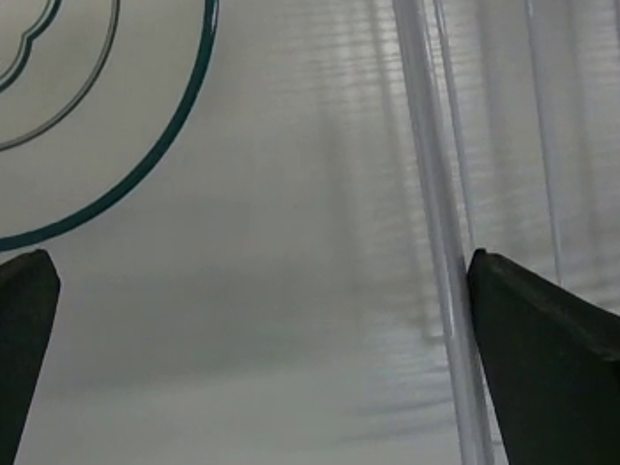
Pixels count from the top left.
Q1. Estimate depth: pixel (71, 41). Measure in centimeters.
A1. 23.6 cm

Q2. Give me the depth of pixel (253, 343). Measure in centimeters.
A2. 26.6 cm

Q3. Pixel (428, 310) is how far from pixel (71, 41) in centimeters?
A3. 16.4 cm

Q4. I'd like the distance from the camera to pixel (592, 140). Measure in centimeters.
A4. 25.7 cm

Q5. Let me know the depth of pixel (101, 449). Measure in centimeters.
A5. 27.1 cm

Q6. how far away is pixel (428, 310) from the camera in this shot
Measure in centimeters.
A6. 26.7 cm

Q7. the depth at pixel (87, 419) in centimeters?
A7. 26.8 cm

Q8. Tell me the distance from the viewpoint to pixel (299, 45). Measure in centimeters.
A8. 24.2 cm

